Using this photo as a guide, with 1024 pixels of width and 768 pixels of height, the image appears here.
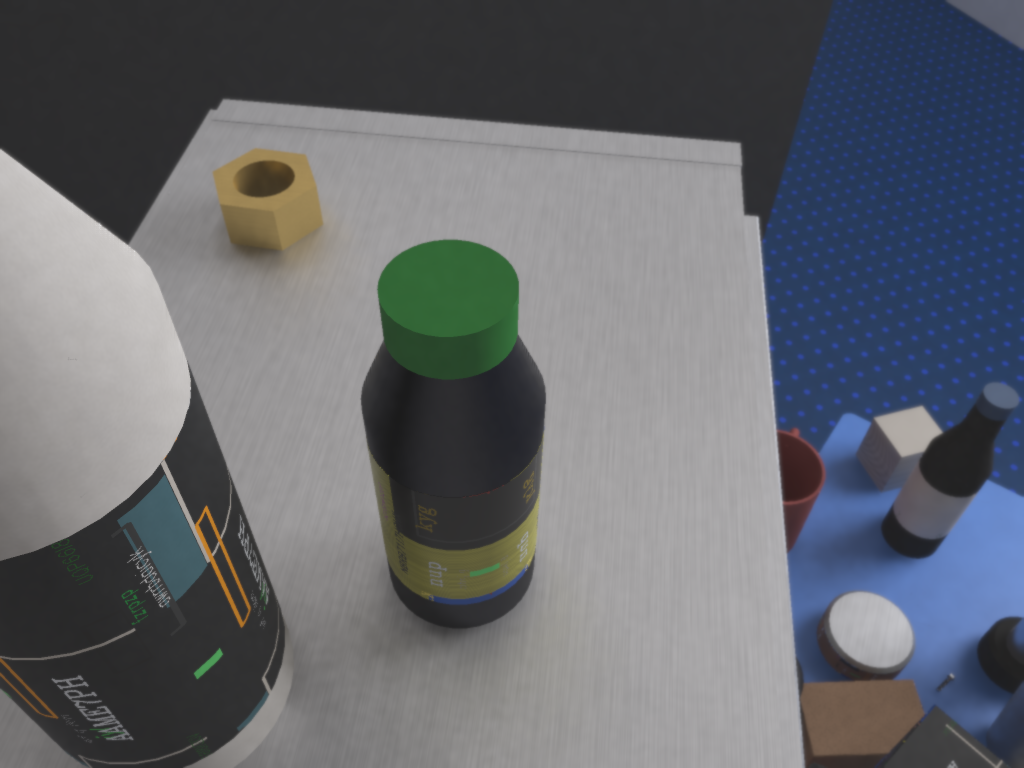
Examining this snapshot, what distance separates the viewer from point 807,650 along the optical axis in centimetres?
88.7

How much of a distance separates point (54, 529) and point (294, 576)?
134mm

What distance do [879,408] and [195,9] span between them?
6.198ft

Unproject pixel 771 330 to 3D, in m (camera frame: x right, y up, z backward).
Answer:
(0.674, 0.139, -2.366)

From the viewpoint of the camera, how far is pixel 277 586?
273mm

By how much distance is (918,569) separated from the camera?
94.7 cm

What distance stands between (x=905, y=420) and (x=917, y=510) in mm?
123

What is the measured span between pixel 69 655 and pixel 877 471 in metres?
0.968

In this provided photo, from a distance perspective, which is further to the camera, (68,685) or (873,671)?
(873,671)

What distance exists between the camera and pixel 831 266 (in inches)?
99.71

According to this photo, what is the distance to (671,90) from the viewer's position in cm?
99.8

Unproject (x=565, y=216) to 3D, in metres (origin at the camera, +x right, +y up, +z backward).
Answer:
(0.023, 0.072, -0.390)

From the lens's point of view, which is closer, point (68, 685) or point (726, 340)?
point (68, 685)

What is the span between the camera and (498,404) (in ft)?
0.661

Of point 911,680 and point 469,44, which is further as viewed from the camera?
point 469,44

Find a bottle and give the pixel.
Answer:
(948, 476)

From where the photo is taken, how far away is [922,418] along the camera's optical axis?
99.3 cm

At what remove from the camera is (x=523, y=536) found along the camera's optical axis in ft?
0.800

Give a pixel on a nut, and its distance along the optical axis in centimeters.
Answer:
(271,213), 35.8 centimeters
